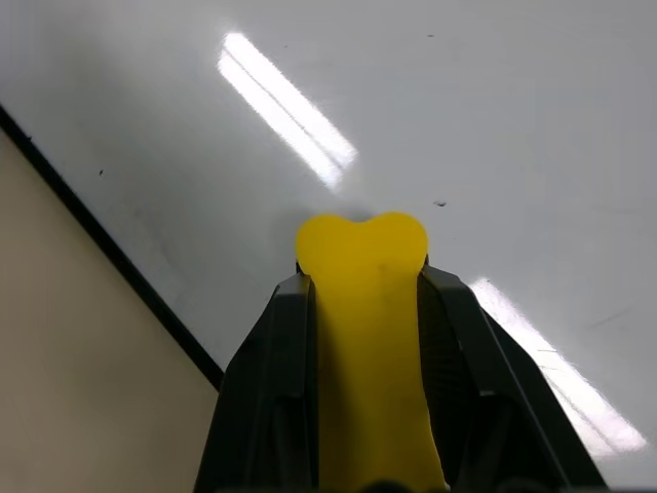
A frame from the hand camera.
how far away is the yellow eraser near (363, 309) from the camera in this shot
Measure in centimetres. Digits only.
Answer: 9.0
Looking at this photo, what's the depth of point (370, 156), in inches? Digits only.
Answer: 5.0
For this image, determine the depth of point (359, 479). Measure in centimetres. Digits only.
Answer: 8.1
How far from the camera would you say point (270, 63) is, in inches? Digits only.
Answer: 5.1
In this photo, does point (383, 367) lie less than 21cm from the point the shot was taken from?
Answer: yes
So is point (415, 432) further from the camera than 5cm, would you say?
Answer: yes
